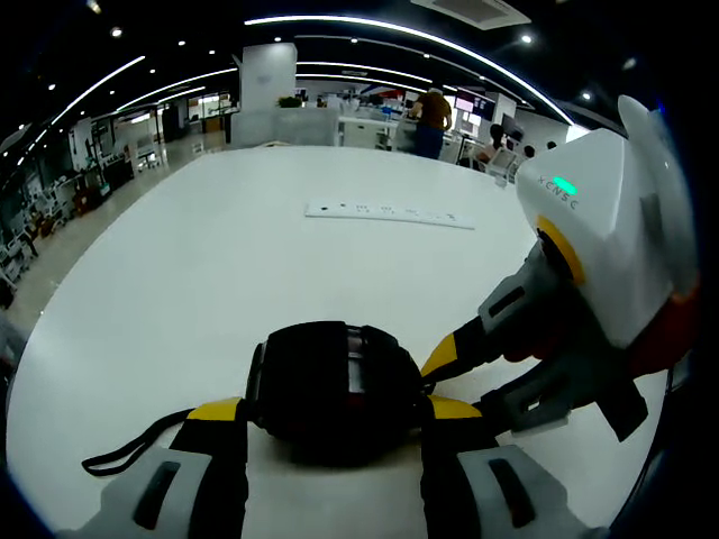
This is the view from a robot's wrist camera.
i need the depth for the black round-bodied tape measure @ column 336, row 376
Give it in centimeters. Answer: approx. 8.3 cm
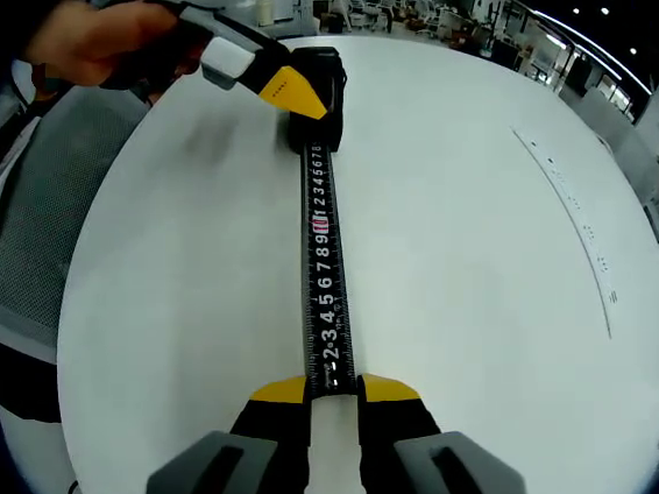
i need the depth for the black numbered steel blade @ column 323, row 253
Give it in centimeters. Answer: approx. 14.1 cm
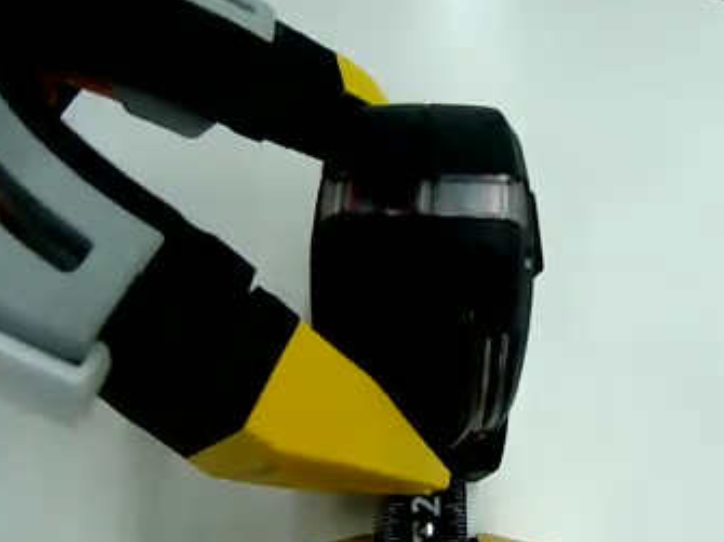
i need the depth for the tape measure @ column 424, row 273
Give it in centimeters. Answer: approx. 7.9 cm
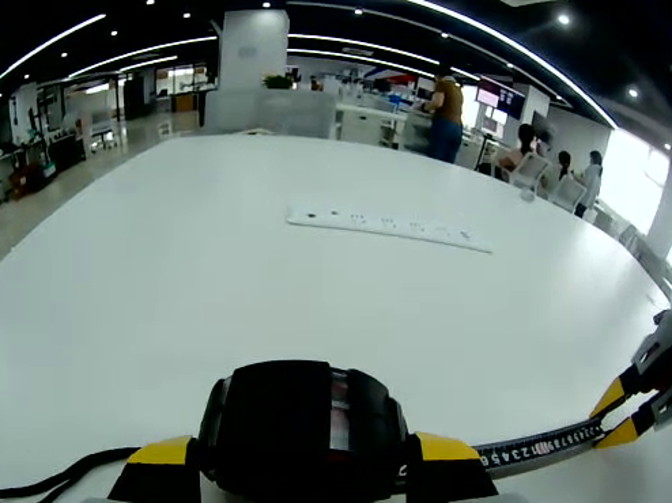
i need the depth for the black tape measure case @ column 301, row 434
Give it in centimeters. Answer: approx. 7.0 cm
